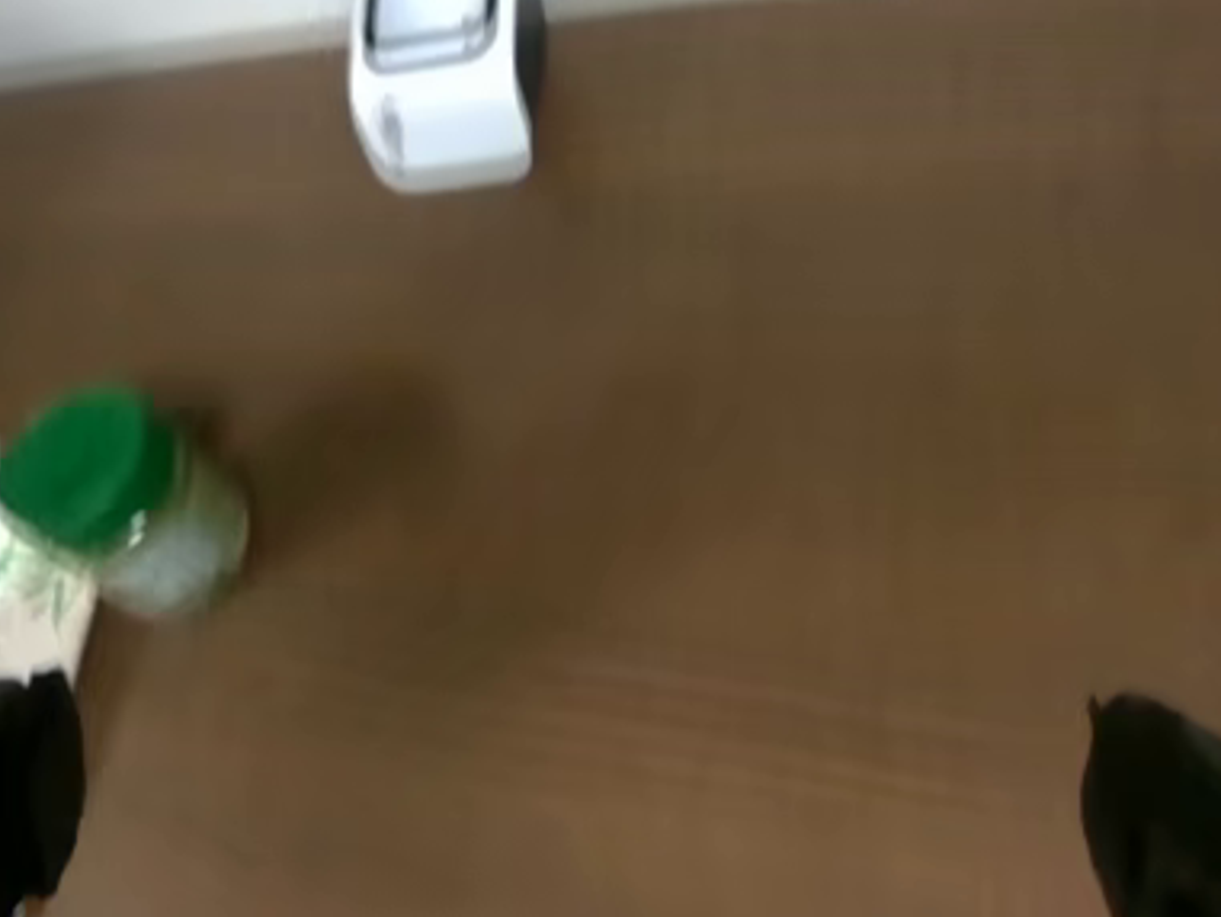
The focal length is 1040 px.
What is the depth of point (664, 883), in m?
0.329
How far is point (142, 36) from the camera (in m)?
0.717
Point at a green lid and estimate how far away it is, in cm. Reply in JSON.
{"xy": [91, 463], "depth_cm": 39.0}
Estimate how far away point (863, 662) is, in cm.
35.0
